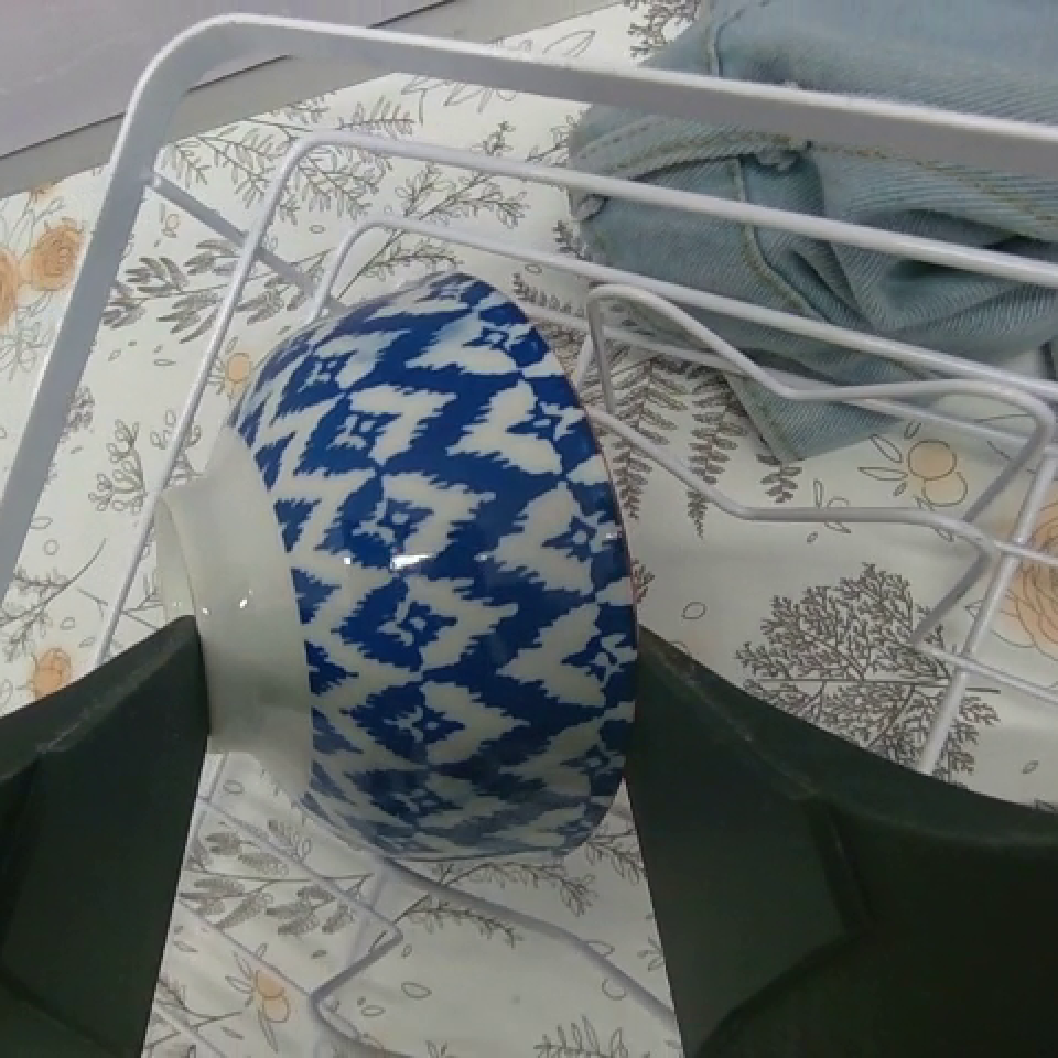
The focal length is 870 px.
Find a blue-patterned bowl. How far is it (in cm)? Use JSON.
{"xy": [395, 549], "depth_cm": 11.9}
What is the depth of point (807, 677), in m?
0.22
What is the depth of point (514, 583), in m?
0.12
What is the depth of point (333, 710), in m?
0.12
